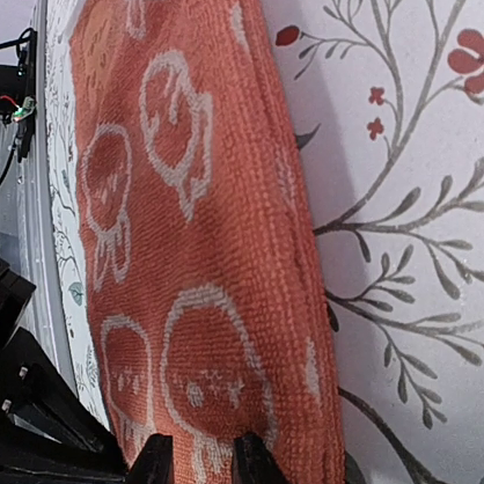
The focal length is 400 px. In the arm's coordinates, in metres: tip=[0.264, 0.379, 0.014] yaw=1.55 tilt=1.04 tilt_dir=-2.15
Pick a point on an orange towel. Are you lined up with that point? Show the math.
Orange towel: pixel (205, 300)
Going straight down, the gripper lands at: (209, 446)
Gap right in the picture ≈ 0.001 m
Gap up in the picture ≈ 0.039 m
Picture right, in the arm's axes = (cos(yaw), sin(yaw)) = (cos(1.55), sin(1.55)) = (0.021, 1.000)
Picture up, in the arm's axes = (-sin(yaw), cos(yaw)) = (-1.000, 0.021)
Move = gap right × picture right + gap up × picture up = 0.001 × (0.021, 1.000) + 0.039 × (-1.000, 0.021) = (-0.039, 0.002) m
Goal = tip + move = (0.264, 0.379) + (-0.039, 0.002) = (0.225, 0.381) m
Length of the move = √((-0.039)² + 0.002²) = 0.039 m
Lined up (within 0.02 m)? 0.039 ≥ 0.02, so no
